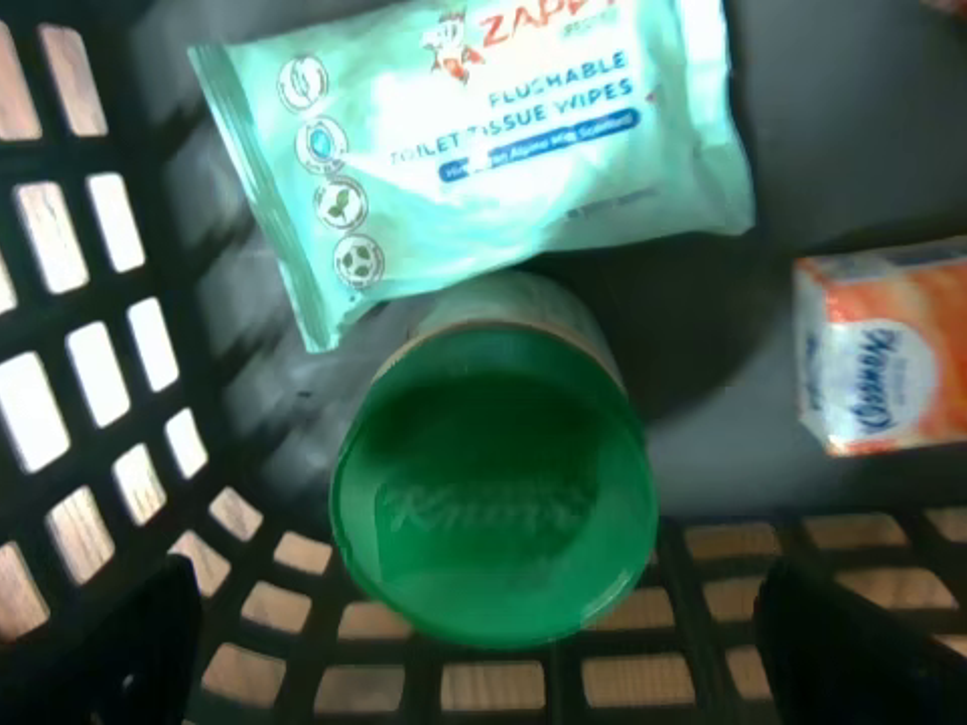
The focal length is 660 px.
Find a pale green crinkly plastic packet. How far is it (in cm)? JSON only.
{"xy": [460, 137], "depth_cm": 16.1}
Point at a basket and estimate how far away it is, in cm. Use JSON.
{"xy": [49, 454], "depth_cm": 14.9}
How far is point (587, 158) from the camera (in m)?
0.156
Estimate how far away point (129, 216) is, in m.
0.181
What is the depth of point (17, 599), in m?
0.137
